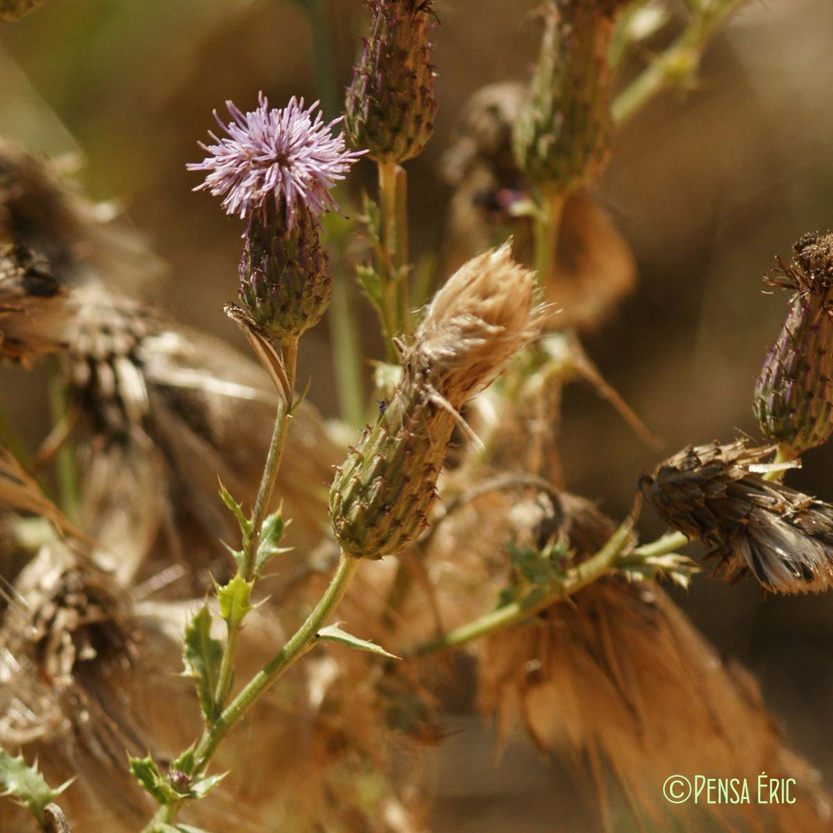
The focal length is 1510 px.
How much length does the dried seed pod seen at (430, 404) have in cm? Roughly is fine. 3 centimetres
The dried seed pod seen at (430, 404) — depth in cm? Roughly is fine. 13 centimetres
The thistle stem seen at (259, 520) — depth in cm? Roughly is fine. 13 centimetres
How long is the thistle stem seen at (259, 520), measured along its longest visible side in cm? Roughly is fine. 3 centimetres
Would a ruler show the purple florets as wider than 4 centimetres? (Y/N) N
